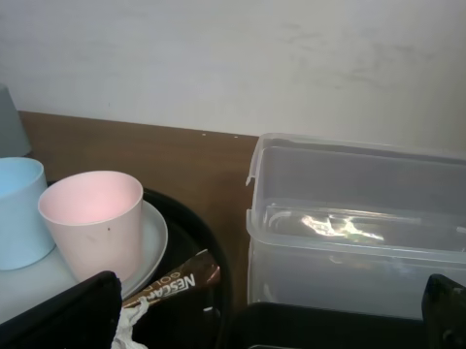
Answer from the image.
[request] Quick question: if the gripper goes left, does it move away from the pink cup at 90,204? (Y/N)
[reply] N
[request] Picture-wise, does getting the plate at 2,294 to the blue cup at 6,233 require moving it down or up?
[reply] up
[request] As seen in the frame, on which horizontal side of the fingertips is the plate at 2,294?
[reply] left
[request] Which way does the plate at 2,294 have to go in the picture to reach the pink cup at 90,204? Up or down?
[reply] up
